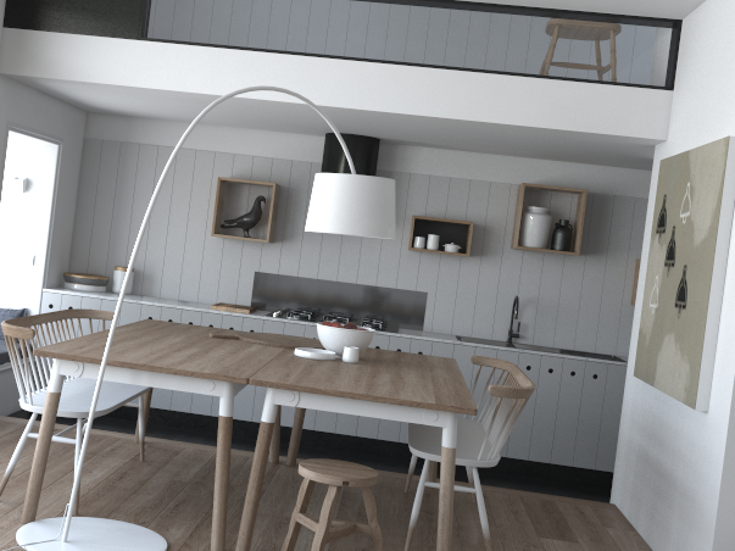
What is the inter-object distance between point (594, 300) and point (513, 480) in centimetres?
158

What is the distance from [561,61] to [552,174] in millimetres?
1919

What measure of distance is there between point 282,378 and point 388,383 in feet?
1.79

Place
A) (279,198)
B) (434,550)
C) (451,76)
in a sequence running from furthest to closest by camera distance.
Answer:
(279,198), (451,76), (434,550)

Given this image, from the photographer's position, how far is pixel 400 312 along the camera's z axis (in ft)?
27.4

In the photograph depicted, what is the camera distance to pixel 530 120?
639 cm

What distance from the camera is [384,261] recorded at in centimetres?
834

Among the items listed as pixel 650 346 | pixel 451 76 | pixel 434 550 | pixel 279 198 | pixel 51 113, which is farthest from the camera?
pixel 279 198

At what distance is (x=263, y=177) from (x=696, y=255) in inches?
157

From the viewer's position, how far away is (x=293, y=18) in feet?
21.3

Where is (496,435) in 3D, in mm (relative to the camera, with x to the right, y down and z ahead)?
(622, 776, 5322)

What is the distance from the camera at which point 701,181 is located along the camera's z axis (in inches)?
208

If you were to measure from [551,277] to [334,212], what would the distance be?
3531 mm

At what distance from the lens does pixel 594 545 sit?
217 inches

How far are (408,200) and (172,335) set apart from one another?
10.1 ft

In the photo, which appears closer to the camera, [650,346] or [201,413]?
[650,346]

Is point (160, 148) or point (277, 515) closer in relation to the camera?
point (277, 515)

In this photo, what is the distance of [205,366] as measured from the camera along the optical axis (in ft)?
15.2

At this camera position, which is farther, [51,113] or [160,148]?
[160,148]

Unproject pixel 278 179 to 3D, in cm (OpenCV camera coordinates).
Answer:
(-70, -75, 835)

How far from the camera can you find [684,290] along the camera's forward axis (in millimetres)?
5356

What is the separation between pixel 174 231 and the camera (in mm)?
8387

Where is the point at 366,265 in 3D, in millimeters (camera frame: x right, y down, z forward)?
(-15, -81, 8344)
